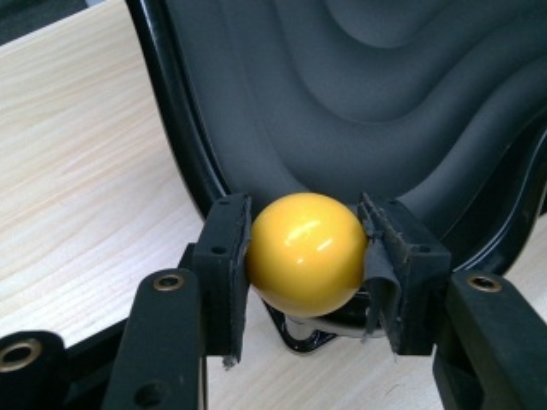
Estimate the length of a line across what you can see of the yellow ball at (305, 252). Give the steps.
Actual size ≈ 3.2 cm
Edge pixels: (297, 317), (314, 193)
Apparent size = √((314 − 297)² + (317 − 193)²) = 125 px
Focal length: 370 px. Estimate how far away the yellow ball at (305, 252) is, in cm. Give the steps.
Depth = focal length × actual size ÷ apparent size = 370 × 3.2 ÷ 125 = 9.5 cm
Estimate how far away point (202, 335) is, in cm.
6.5
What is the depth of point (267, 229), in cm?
9.3
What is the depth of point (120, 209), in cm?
26.0
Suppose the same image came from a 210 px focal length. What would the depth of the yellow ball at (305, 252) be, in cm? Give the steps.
Depth = focal length × actual size ÷ apparent size = 210 × 3.2 ÷ 125 = 5.4 cm
